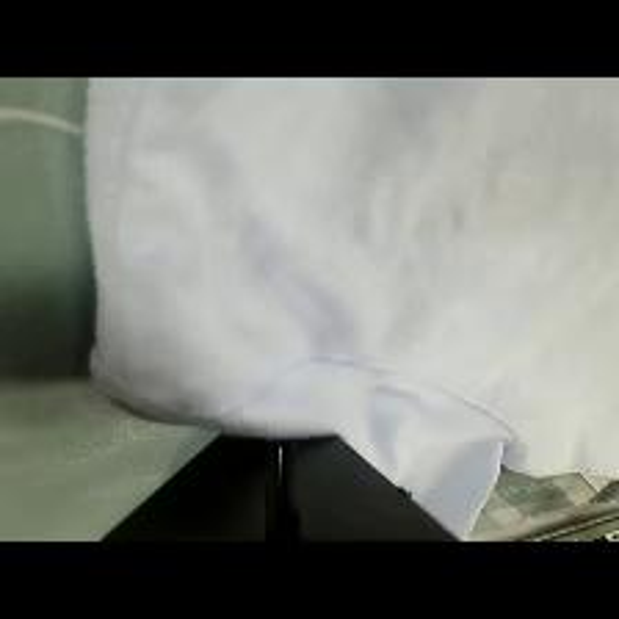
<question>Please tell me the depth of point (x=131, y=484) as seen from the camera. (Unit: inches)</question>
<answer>About 6.8 in from the camera.</answer>
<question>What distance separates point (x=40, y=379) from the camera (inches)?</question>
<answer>It's about 5.1 in away.</answer>
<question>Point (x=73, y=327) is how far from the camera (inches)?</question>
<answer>It's 4.9 in away.</answer>
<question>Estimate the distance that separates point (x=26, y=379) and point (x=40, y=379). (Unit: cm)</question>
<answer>Roughly 0.3 cm.</answer>
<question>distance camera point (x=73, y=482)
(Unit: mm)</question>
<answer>It's roughly 159 mm from the lens.</answer>
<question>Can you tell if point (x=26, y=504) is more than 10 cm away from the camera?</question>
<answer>yes</answer>
